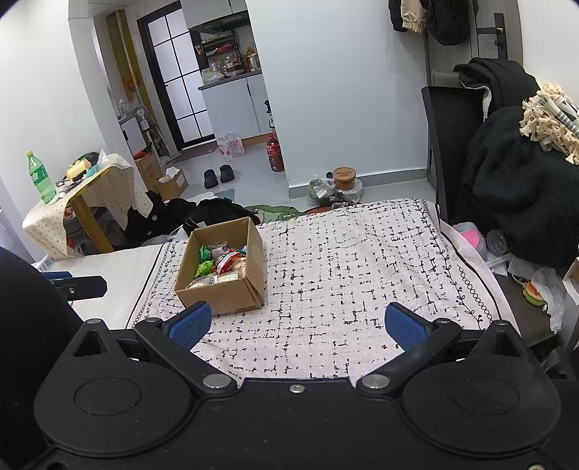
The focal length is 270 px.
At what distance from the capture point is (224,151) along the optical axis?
2.529m

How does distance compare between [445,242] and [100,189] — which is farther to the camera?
[100,189]

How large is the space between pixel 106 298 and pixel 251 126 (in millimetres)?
2328

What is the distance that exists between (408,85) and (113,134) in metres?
1.925

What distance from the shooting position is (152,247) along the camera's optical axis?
30.42 inches

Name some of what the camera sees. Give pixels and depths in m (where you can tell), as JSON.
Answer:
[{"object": "small covered table", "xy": [83, 195]}, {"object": "bed cover", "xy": [362, 275], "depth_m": 0.527}, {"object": "snacks", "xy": [221, 267], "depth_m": 0.574}]

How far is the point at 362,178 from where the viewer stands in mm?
1619

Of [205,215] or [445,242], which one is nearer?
[445,242]

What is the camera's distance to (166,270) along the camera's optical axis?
2.219ft

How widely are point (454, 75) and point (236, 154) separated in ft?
7.365

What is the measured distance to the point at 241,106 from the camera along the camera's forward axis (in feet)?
7.896

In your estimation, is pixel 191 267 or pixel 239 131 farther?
pixel 239 131

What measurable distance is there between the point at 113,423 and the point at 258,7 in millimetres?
1555

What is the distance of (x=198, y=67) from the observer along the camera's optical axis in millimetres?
2510

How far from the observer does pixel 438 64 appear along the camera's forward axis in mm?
1041

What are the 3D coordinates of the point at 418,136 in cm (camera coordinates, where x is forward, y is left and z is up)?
(144.4, -73.4, 61.7)

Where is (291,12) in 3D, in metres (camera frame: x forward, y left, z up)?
(1.015, 0.029, 1.141)

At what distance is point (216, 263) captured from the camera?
0.606 meters
